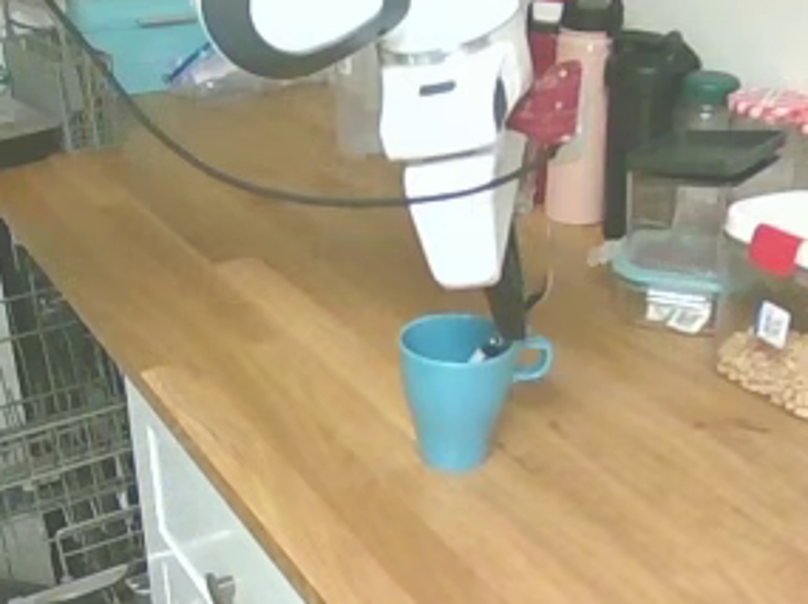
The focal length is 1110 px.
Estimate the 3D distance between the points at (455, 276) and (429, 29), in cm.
13.6
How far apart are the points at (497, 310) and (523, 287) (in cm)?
2.3
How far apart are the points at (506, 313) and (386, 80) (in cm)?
18.9
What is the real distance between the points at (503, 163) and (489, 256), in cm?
8.9
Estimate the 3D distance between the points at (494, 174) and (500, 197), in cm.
1.5
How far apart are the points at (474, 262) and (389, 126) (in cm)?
8.9
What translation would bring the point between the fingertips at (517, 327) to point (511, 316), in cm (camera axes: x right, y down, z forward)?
-0.7, -0.7, -1.9
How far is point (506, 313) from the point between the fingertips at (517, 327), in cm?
2.4
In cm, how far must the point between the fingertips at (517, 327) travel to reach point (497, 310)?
2.8
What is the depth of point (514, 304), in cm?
74.5
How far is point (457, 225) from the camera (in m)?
0.619
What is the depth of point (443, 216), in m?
0.619
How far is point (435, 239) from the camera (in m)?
0.628
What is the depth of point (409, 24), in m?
0.610
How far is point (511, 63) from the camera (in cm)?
62.6
